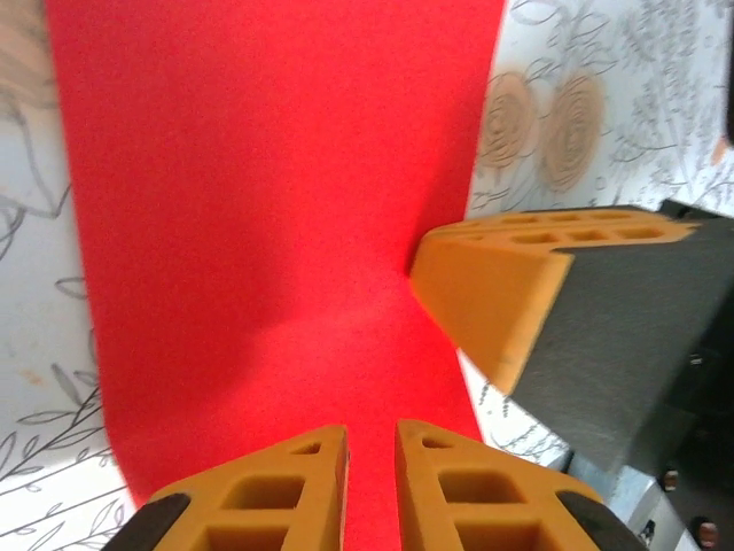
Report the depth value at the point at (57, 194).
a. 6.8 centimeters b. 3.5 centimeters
a
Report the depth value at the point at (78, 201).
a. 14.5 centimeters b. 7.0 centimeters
b
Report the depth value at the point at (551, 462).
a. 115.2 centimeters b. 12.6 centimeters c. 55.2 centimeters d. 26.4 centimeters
d
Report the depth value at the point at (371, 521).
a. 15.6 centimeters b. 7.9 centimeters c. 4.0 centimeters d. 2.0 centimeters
a
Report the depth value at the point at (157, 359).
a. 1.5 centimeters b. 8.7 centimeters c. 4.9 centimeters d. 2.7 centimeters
b
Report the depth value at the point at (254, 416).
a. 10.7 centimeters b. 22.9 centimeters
a
